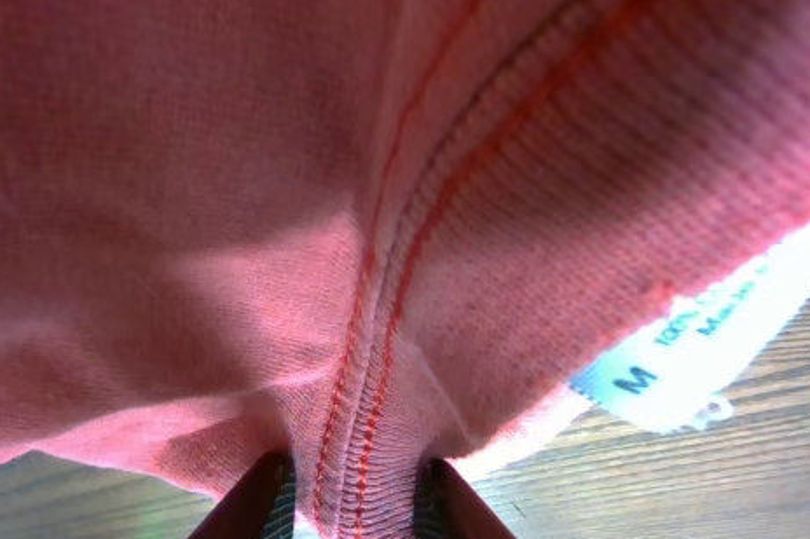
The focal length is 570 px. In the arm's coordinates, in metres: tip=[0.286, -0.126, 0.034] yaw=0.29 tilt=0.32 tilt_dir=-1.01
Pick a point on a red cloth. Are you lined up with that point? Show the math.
Red cloth: at (231, 215)
Spot straight below the gripper: (347, 386)
Gap right in the image ≈ -0.018 m
Gap up in the image ≈ 0.033 m
Image right, in the arm's axes = (cos(yaw), sin(yaw)) = (cos(0.29), sin(0.29)) = (0.958, 0.286)
Image up, in the arm's axes = (-sin(yaw), cos(yaw)) = (-0.286, 0.958)
Move = gap right * image right + gap up * image up = -0.018 * (0.958, 0.286) + 0.033 * (-0.286, 0.958) = (-0.027, 0.026) m
Target = tip + move = (0.286, -0.126) + (-0.027, 0.026) = (0.259, -0.100) m
Length of the move = sqrt((-0.027)^2 + 0.026^2) = 0.037 m
Lined up (within 0.02 m)? 0.037 >= 0.02, so no
